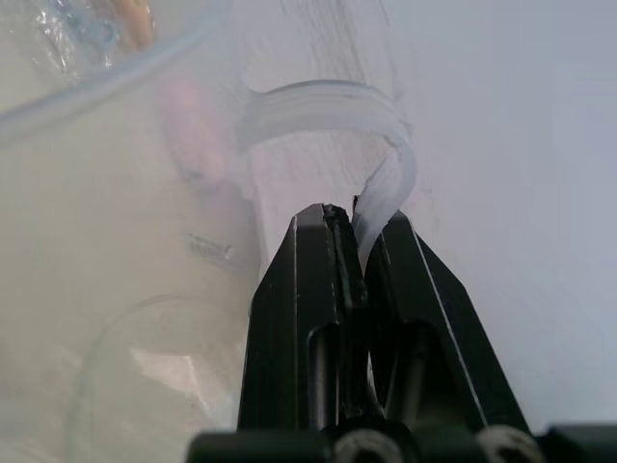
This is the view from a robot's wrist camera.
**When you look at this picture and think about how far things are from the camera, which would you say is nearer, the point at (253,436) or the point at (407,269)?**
The point at (253,436)

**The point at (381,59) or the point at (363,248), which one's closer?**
The point at (363,248)

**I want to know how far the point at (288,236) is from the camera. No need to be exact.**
7 cm

